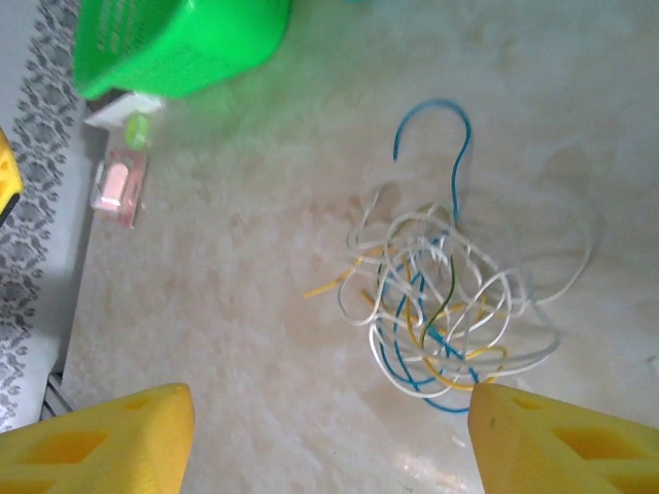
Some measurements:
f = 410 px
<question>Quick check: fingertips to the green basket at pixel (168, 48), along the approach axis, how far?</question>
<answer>Only counting the approach direction, the green basket at pixel (168, 48) is forward of the fingertip plane by 24.6 cm.</answer>
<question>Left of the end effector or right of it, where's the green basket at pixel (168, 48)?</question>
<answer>Compared with the jaws, the green basket at pixel (168, 48) is off to the left.</answer>
